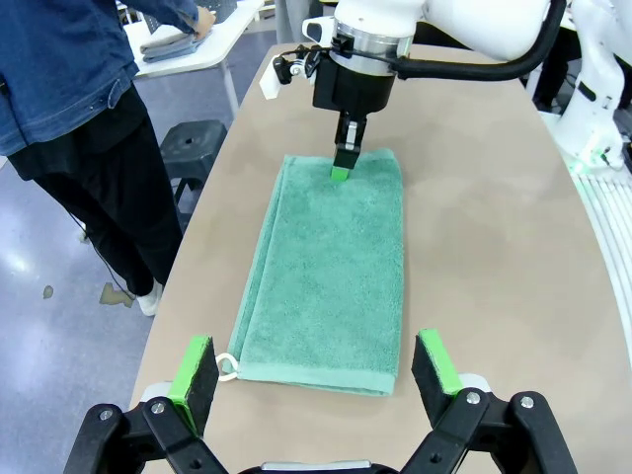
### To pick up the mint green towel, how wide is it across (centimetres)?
18.0 centimetres

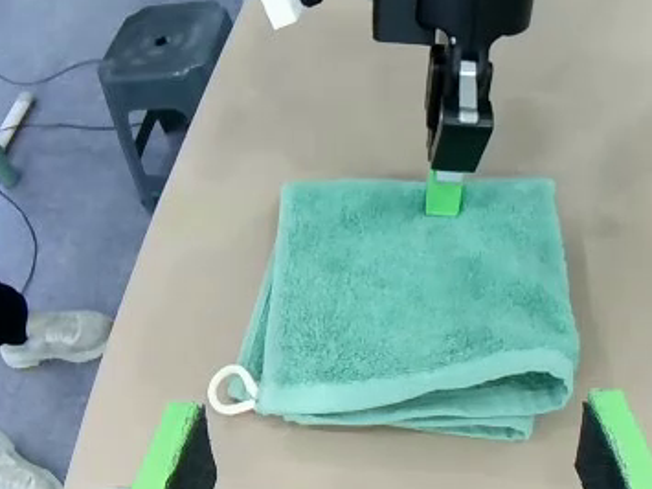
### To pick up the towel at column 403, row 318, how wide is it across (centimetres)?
19.5 centimetres

